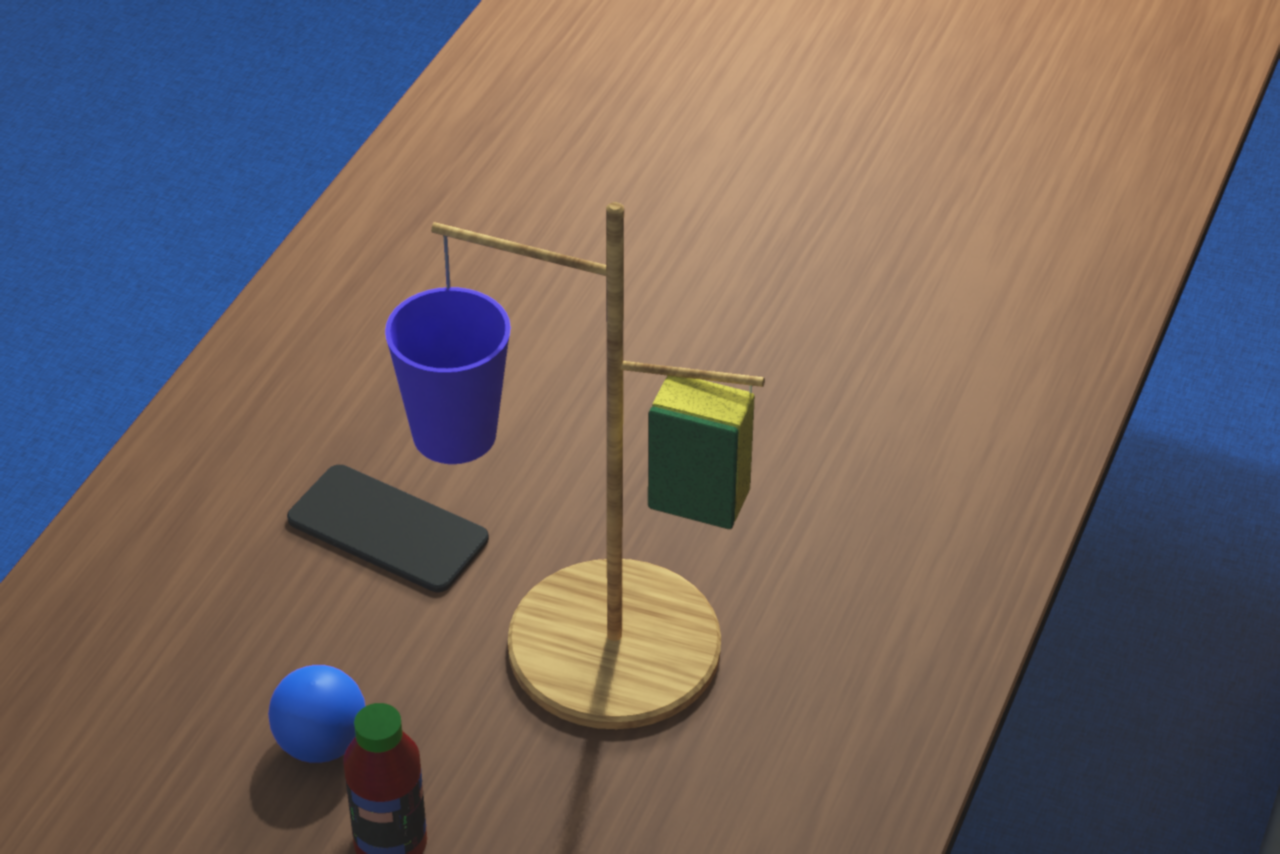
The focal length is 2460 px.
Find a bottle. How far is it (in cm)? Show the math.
Position in the image: (384, 785)
Opposite edges: (346, 783), (421, 776)
Span in pixels = √((421 − 346)² + (783 − 776)²) = 75 px
Real span ≈ 4.8 cm
Depth = focal length × real span / span in pixels = 2460 × 4.8 / 75 = 157.4 cm
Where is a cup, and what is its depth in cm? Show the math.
Position in the image: (452, 396)
Opposite edges: (430, 459), (453, 288)
Span in pixels = √((453 − 430)² + (459 − 288)²) = 173 px
Real span ≈ 11.3 cm
Depth = focal length × real span / span in pixels = 2460 × 11.3 / 173 = 160.7 cm
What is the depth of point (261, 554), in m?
1.84
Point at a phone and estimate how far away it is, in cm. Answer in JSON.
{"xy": [388, 527], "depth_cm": 184.9}
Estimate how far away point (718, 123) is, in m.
2.22
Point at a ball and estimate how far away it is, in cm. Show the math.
Position in the image: (315, 713)
Opposite edges: (300, 759), (328, 667)
Span in pixels = √((328 − 300)² + (759 − 667)²) = 96 px
Real span ≈ 6.5 cm
Depth = focal length × real span / span in pixels = 2460 × 6.5 / 96 = 166.6 cm
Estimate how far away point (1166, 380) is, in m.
3.35
